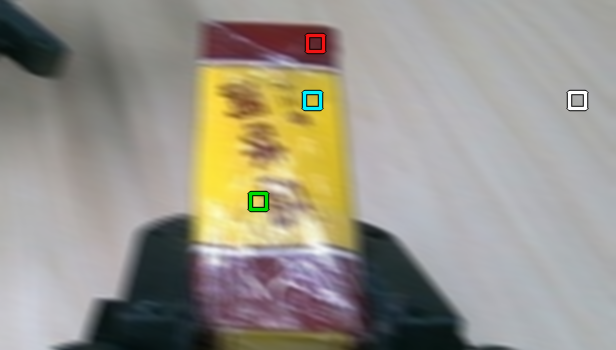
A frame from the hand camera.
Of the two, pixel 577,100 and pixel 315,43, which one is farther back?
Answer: Pixel 577,100.
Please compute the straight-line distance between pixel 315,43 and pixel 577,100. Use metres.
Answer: Approximately 0.285 m.
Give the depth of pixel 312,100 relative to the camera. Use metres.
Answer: Approximately 0.097 m.
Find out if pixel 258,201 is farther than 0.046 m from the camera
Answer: Yep.
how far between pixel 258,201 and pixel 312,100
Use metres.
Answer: Approximately 0.020 m.
